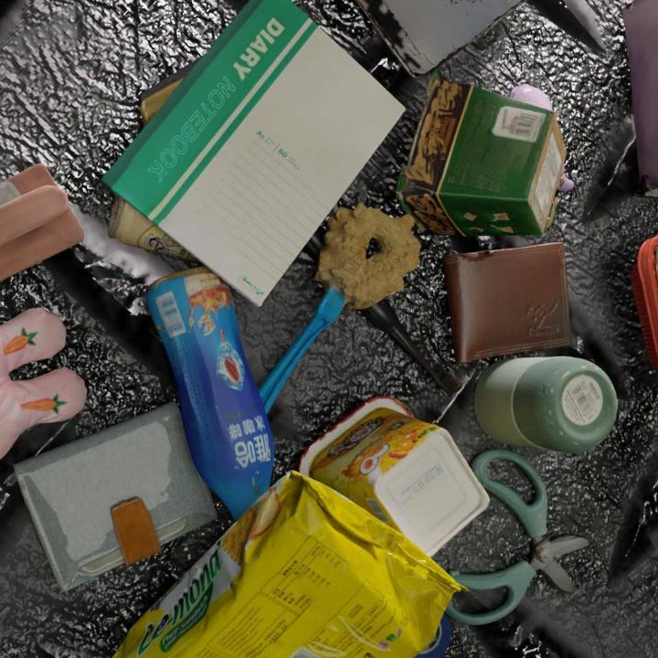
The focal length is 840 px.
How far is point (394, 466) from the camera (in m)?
0.618
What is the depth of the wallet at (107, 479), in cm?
64.2
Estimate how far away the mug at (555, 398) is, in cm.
74.5
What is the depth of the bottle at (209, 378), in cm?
64.4
